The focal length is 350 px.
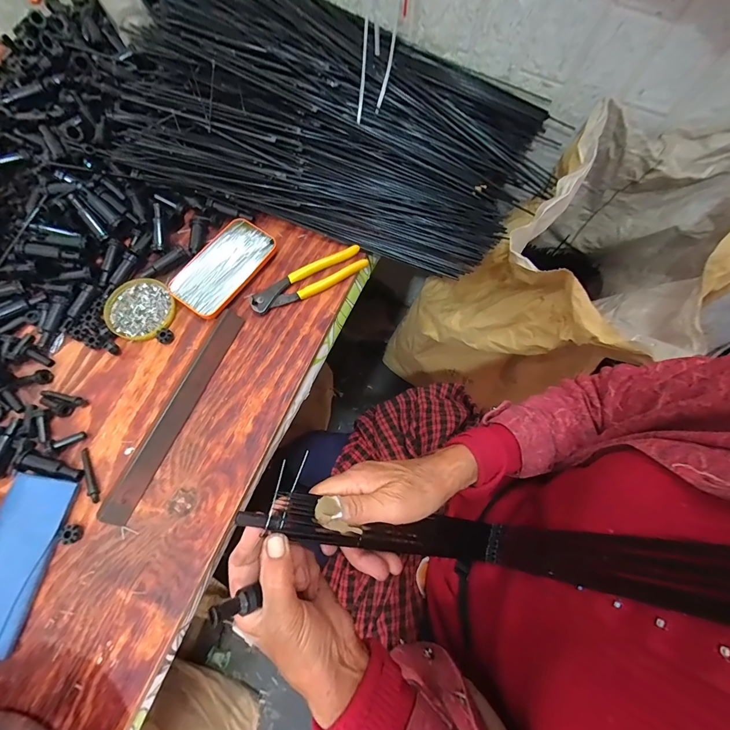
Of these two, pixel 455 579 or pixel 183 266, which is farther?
pixel 183 266

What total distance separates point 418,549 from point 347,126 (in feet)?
1.805

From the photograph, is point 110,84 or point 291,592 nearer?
point 291,592

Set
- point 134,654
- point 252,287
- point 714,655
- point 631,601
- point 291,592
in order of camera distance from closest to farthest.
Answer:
point 714,655 → point 631,601 → point 291,592 → point 134,654 → point 252,287

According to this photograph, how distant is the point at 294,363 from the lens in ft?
1.475

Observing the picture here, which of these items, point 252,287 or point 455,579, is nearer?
point 455,579

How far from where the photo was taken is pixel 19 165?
524 millimetres

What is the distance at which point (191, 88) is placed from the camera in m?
0.508

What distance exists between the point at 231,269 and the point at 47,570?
15.26 inches

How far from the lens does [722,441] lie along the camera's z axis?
203 mm

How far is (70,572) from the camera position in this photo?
37.0cm

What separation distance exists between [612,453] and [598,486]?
26 millimetres

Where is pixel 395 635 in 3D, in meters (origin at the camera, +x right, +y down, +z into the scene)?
(0.040, 0.359, 0.469)

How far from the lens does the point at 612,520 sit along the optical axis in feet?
0.767

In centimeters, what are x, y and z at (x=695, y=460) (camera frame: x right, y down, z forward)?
(19.2, 5.6, 20.5)

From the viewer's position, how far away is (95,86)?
529 millimetres

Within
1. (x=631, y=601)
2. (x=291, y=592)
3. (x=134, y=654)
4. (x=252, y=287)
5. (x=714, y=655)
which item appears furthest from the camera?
(x=252, y=287)

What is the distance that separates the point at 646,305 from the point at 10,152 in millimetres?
969

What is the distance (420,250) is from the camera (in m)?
0.502

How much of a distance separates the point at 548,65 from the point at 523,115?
68 mm

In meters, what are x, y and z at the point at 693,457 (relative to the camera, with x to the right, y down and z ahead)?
(0.192, 0.054, 0.207)

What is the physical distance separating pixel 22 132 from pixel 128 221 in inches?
9.48

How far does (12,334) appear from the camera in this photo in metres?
0.440
